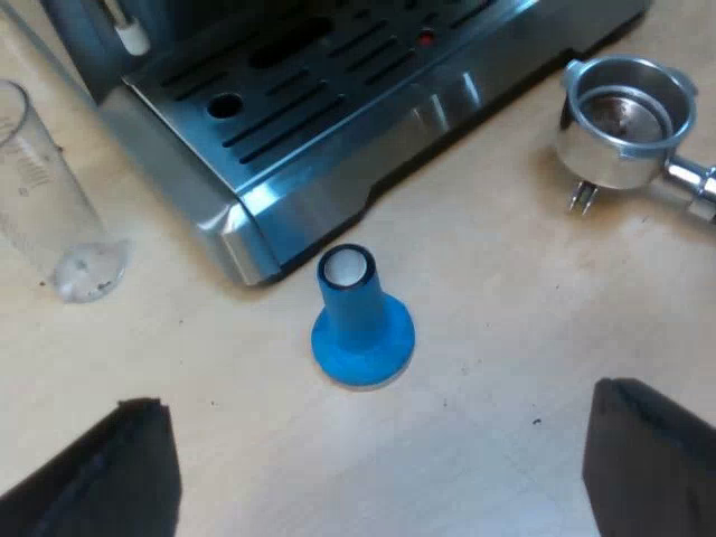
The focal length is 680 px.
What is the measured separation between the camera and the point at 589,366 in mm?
320

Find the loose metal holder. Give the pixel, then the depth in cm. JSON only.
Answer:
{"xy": [627, 116], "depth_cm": 34.1}

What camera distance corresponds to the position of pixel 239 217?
323mm

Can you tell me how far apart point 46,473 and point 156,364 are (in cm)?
26.6

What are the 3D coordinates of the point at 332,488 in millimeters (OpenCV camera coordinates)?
(-15, 90, 303)

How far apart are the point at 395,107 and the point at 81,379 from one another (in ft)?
0.70

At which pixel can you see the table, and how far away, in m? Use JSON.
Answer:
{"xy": [503, 336], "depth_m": 0.333}

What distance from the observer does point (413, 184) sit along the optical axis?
0.39 m

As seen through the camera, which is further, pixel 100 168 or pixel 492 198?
pixel 100 168

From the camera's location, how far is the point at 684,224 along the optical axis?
0.36 metres

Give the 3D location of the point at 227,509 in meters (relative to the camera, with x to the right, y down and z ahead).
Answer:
(-0.062, 0.100, 0.303)

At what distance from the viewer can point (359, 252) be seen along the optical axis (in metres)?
0.28

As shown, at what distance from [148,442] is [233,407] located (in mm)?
232

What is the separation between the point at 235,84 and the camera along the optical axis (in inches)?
14.52

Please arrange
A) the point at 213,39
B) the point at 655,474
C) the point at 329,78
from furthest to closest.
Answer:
the point at 213,39 > the point at 329,78 > the point at 655,474

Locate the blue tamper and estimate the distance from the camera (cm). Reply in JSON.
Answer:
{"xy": [359, 324], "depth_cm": 29.7}

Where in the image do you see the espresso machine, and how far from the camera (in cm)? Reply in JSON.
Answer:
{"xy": [337, 111], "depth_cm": 35.0}

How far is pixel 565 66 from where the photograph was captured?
43.1cm

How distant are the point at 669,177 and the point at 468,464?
170mm

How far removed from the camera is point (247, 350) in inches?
13.59

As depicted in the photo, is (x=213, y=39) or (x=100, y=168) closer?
(x=213, y=39)
